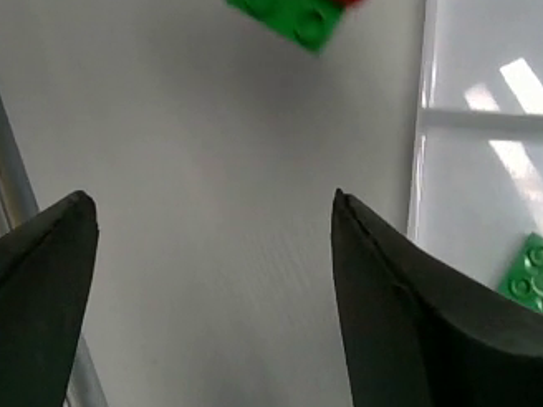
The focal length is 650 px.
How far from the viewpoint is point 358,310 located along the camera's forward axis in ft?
0.411

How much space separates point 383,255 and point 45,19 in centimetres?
37.2

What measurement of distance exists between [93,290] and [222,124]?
0.123 m

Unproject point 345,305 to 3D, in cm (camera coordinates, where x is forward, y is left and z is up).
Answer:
(14.0, -1.5, -2.1)

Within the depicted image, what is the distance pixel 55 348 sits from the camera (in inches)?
4.77

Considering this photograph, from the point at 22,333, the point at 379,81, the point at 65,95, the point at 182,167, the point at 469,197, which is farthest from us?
the point at 65,95

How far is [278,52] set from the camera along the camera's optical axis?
0.363 metres

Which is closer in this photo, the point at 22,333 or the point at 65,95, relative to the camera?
the point at 22,333

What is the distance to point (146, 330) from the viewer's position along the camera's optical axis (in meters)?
0.370

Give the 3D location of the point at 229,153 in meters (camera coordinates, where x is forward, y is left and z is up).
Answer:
(0.366, 0.024, 0.029)

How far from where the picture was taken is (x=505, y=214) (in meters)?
0.318

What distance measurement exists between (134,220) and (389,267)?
29.4cm

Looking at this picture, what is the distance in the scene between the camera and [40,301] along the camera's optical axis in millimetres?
112

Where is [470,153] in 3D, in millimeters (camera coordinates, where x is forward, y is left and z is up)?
(325, -98, 25)

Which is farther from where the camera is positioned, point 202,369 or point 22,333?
point 202,369

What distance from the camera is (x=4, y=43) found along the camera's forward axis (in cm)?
42.1

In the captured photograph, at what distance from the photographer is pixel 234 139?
366 millimetres

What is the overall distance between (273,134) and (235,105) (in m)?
0.029

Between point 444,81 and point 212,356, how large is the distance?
0.190 m

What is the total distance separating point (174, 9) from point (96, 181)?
11.5 cm

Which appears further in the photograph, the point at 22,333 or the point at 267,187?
the point at 267,187

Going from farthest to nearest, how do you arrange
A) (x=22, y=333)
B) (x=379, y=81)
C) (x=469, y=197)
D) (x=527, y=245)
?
1. (x=379, y=81)
2. (x=469, y=197)
3. (x=527, y=245)
4. (x=22, y=333)

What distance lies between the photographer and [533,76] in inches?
12.59
